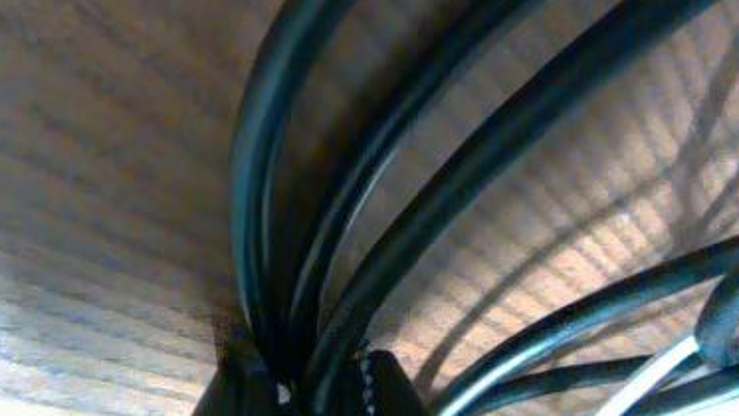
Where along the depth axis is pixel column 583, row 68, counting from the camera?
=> around 7.1 cm
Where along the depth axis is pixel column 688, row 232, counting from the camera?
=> around 12.4 cm
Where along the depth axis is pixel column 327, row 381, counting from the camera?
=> around 8.8 cm
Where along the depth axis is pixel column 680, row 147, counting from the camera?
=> around 10.1 cm
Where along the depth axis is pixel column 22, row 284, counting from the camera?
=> around 6.6 cm
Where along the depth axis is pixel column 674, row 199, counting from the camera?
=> around 11.2 cm
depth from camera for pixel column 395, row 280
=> around 8.1 cm
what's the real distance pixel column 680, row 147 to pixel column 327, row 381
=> around 6.2 cm
